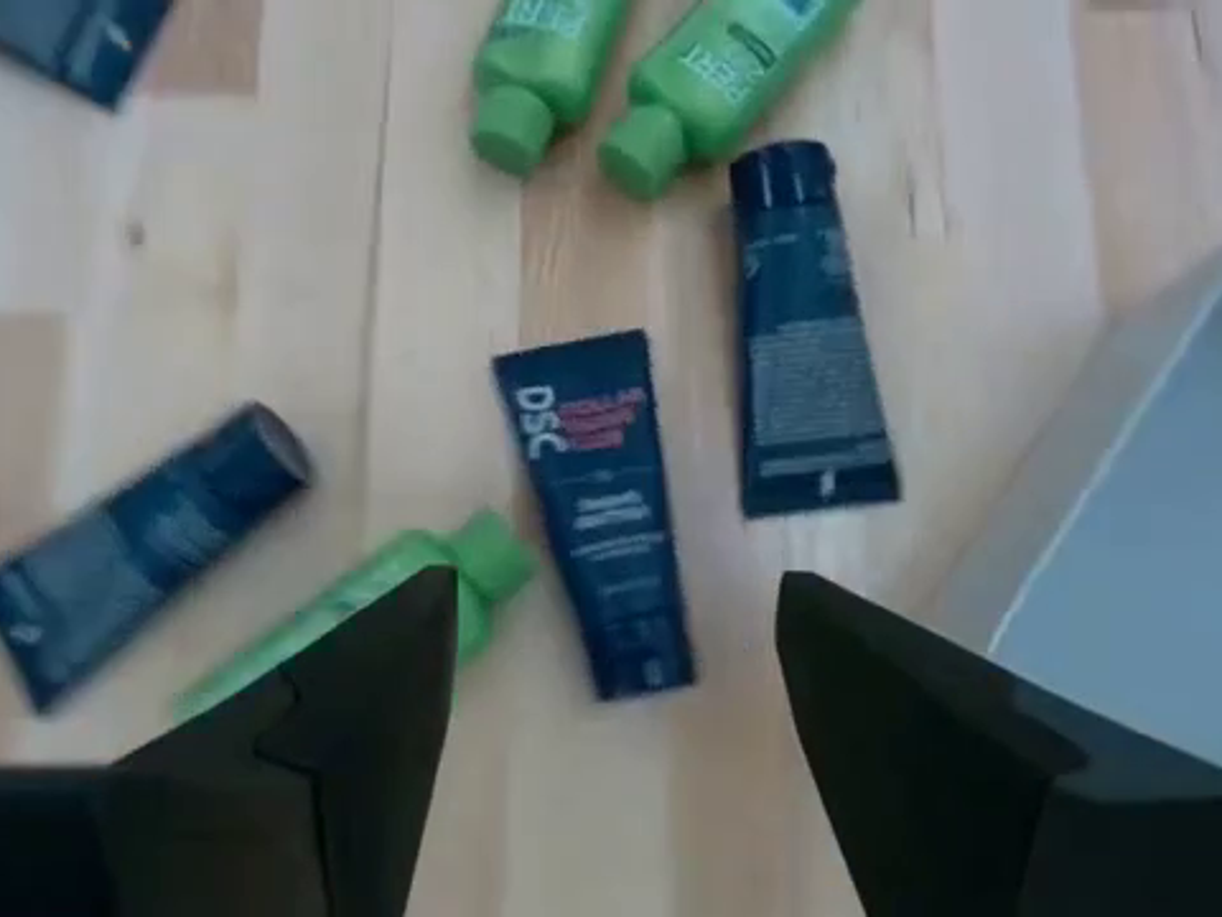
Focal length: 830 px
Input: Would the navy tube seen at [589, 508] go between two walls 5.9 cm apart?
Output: Yes
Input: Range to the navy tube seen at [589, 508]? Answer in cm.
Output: Roughly 22.0 cm
